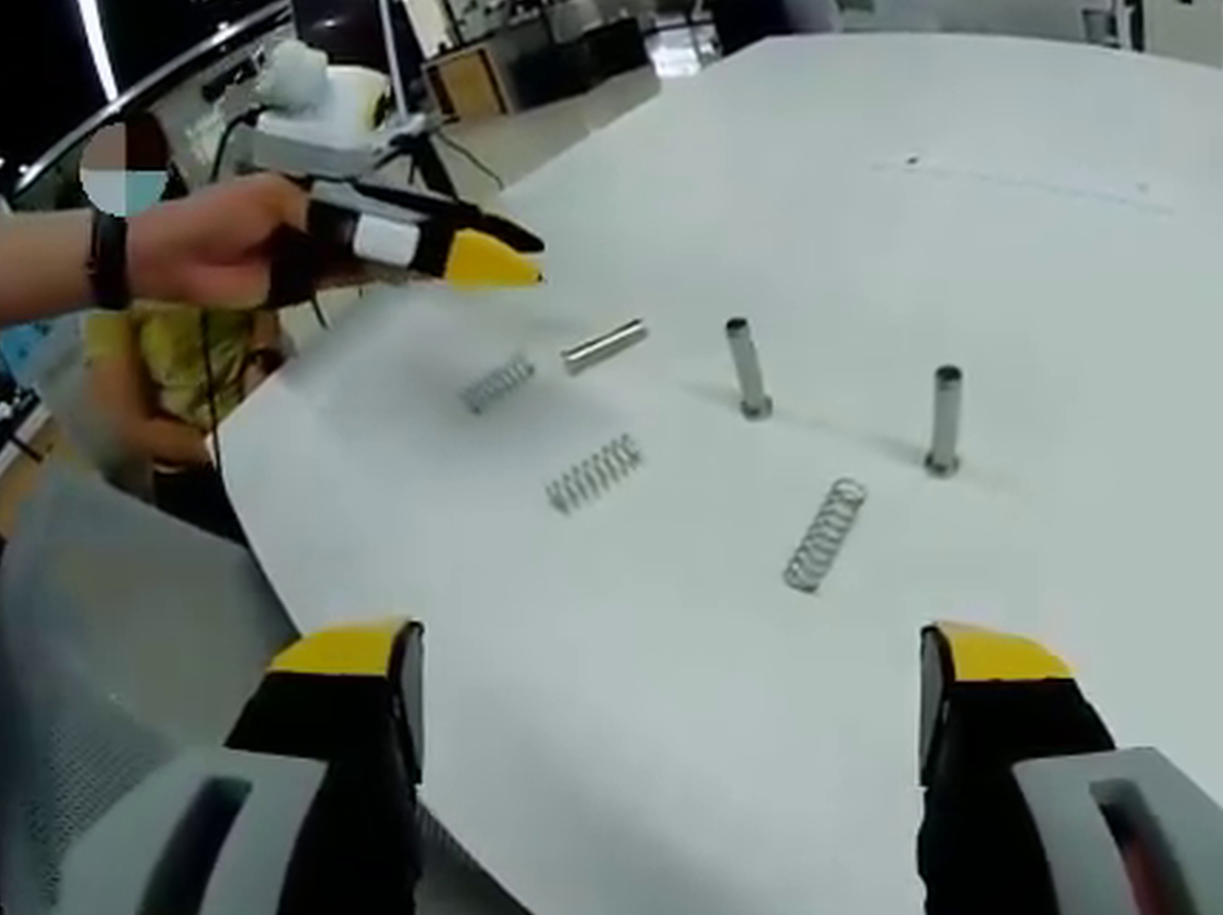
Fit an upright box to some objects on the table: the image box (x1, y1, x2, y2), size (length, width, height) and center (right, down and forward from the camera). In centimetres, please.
- silver metal pin: [924, 365, 964, 479], [1.4, 1.3, 5.6], [14.2, -0.9, 23.1] cm

